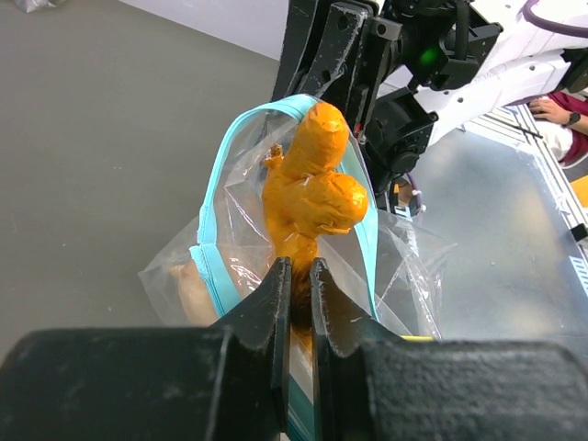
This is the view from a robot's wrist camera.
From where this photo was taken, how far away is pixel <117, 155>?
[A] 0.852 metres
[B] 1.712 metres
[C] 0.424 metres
C
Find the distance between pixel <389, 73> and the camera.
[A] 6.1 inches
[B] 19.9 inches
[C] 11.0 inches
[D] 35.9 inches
C
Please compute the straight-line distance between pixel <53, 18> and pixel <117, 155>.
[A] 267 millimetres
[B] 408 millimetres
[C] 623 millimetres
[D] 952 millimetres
A
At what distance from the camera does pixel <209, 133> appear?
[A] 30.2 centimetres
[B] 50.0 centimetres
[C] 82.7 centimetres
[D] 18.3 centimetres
B
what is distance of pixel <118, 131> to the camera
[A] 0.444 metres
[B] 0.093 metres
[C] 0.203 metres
A
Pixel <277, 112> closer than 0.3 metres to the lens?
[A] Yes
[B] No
A
